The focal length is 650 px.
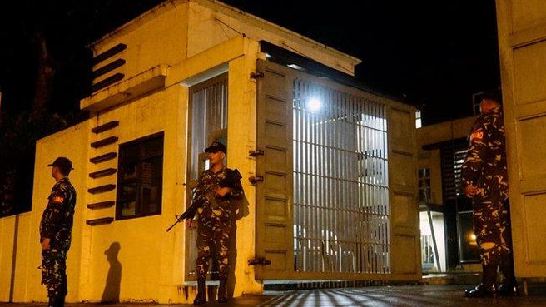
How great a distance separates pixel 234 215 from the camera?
26.5ft

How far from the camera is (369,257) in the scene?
9402mm

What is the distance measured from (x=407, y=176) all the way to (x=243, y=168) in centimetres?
331

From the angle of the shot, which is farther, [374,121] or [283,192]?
[374,121]

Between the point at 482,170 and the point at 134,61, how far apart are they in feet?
23.3

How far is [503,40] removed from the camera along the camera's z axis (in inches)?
239

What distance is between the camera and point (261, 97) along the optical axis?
8264 mm

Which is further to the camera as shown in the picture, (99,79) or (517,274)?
(99,79)

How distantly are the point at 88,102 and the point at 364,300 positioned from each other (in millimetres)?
6744

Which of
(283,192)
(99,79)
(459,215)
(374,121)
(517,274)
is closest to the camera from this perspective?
(517,274)

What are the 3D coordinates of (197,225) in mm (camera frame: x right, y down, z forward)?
(-961, 916, 8357)

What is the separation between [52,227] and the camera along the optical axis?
666 centimetres

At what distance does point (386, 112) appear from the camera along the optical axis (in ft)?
33.4

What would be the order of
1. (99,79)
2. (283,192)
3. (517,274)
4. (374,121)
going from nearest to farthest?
(517,274) < (283,192) < (374,121) < (99,79)

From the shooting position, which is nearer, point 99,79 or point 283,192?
point 283,192

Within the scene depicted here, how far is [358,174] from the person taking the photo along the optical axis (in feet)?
31.5

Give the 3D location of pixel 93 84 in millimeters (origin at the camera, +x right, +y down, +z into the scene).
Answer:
(-3386, -1309, 12391)

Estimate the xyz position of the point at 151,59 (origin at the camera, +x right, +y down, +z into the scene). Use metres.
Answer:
(-2.03, -1.57, 10.86)

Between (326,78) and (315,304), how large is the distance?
4007 millimetres

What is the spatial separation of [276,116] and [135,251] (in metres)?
3.08

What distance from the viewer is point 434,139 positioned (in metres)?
22.3

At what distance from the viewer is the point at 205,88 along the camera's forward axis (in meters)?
9.38

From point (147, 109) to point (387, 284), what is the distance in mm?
4598
